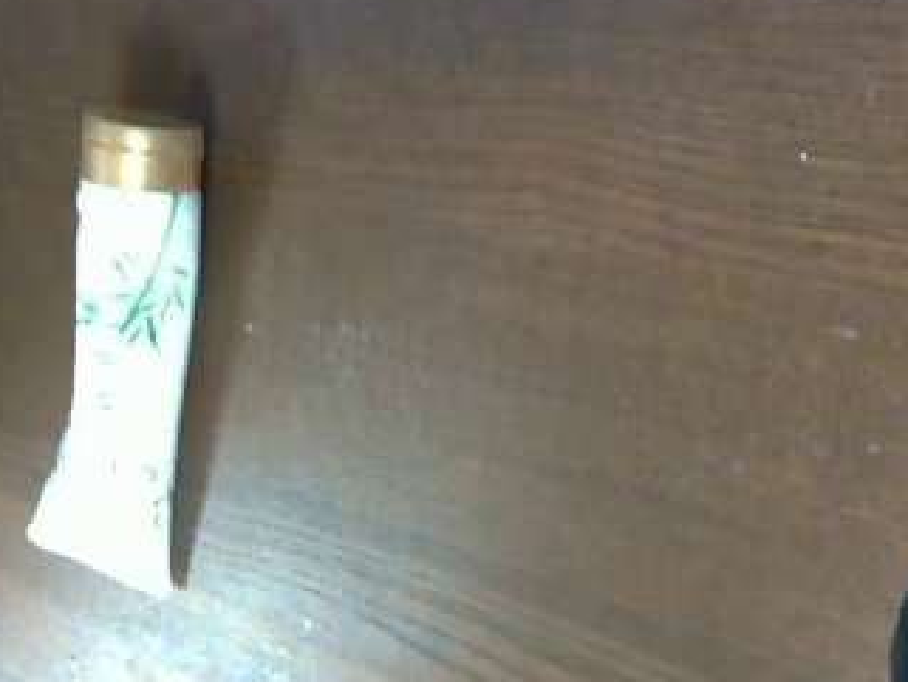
What's the sideways correction so the jaws line up with the tube seen at (108, 488)? Reply in plain English.
The arm's lateral step to align the jaws with the tube seen at (108, 488) is 137 millimeters to the left.

fingertips to the tube seen at (108, 488), forward component along the gripper's axis only? Reply in plain English.
Moving straight along its axis, the tool tip reaches the level of the tube seen at (108, 488) after 247 millimeters.

